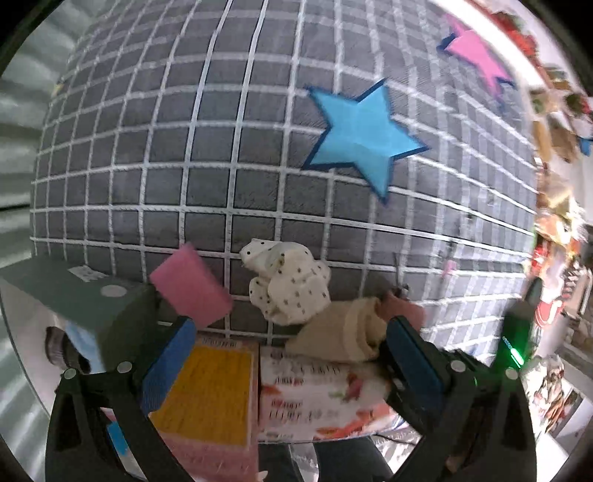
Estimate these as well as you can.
1. If I'm looking through this camera, how far away is the spot at pixel column 149, row 227, in cm? Roughly is fine. Format: JSON
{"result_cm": 18}
2. Locate a pink sponge with one point. Format: JSON
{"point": [189, 285]}
3. distance from camera to the spot at pixel column 229, row 373, in cm? Roughly is fine. Format: JSON
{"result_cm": 17}
